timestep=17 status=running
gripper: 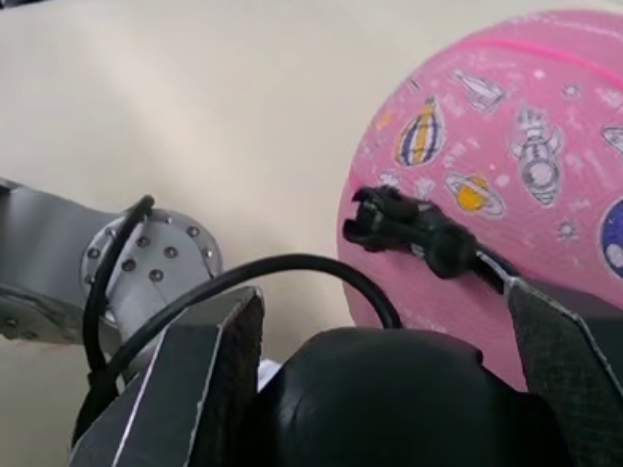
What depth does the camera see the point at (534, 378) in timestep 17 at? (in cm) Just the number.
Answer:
8.6
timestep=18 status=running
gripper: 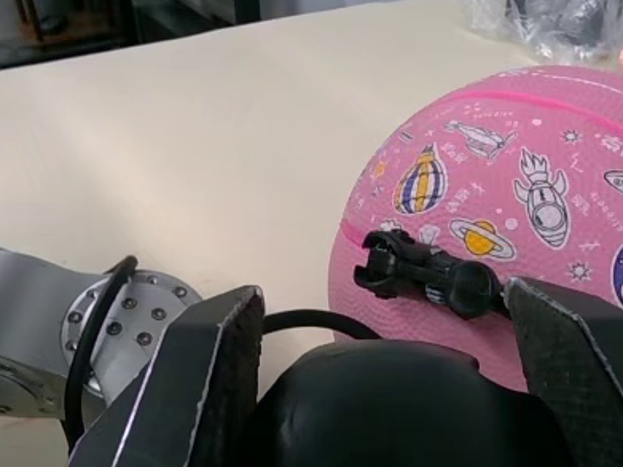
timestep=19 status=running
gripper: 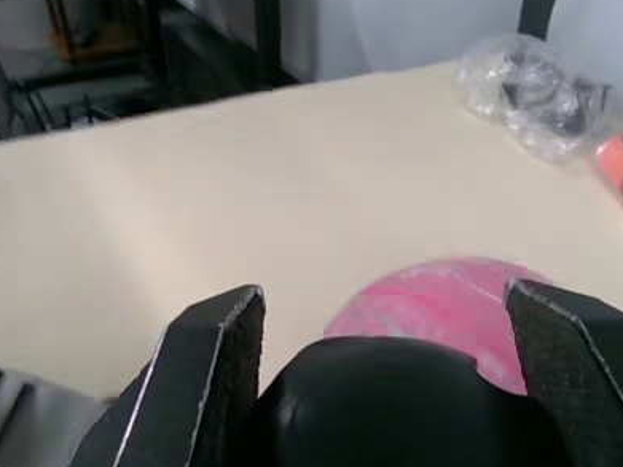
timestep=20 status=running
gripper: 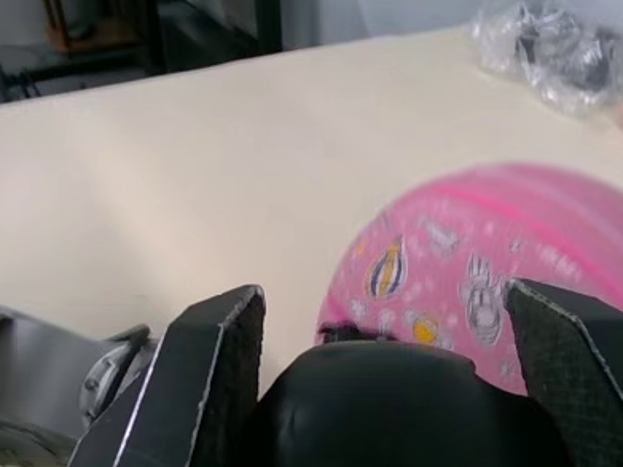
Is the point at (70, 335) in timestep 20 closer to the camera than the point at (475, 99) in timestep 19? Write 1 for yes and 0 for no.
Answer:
1
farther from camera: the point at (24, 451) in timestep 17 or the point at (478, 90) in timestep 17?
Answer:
point at (24, 451) in timestep 17
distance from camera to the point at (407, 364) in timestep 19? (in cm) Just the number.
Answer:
7.9
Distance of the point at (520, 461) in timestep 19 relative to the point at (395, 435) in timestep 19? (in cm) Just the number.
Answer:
1.5
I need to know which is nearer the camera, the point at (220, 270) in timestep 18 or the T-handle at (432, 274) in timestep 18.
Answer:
T-handle at (432, 274) in timestep 18
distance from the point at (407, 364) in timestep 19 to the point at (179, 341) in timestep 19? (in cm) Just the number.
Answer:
2.9
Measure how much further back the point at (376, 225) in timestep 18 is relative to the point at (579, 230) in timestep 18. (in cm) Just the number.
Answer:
3.6
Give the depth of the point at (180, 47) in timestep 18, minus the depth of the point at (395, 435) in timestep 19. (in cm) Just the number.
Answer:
69.2
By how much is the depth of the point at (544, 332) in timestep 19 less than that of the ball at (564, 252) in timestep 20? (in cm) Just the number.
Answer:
12.7
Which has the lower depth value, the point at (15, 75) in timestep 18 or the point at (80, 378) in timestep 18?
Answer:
point at (80, 378) in timestep 18
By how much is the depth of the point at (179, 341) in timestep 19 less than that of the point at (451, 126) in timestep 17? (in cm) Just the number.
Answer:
13.1
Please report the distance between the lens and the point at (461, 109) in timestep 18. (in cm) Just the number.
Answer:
22.4
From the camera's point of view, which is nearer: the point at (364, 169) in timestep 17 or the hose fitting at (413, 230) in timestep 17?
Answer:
hose fitting at (413, 230) in timestep 17
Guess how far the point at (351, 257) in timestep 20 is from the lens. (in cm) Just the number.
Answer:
26.9
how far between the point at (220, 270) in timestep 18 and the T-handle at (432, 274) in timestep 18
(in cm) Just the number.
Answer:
23.3
